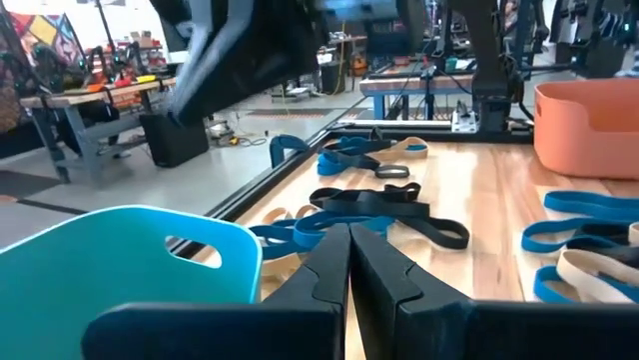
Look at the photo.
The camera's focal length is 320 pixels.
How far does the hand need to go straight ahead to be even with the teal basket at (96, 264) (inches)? 5.1 in
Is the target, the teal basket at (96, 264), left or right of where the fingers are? left
